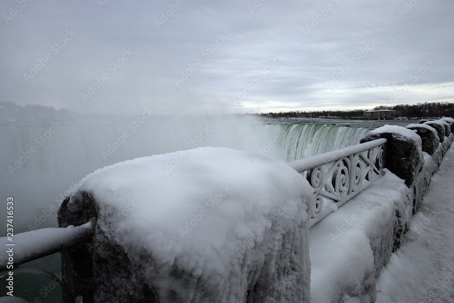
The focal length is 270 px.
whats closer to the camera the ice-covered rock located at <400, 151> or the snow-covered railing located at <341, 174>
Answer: The snow-covered railing, I think.
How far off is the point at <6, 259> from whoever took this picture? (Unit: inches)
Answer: Estimated at 38.0 inches.
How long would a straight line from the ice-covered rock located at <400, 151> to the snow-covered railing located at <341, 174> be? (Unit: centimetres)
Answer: Close to 124.3 centimetres.
